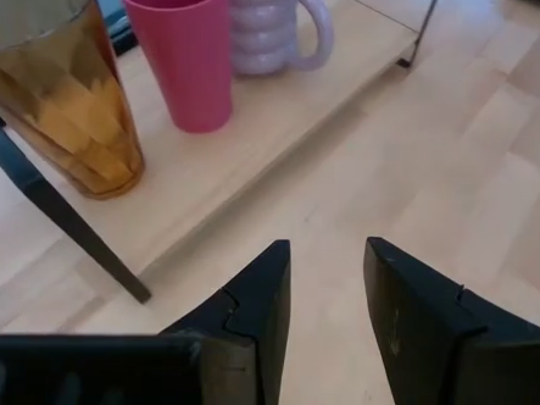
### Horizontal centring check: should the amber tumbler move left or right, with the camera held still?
right

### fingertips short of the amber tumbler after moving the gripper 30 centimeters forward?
No

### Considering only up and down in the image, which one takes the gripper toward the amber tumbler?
up

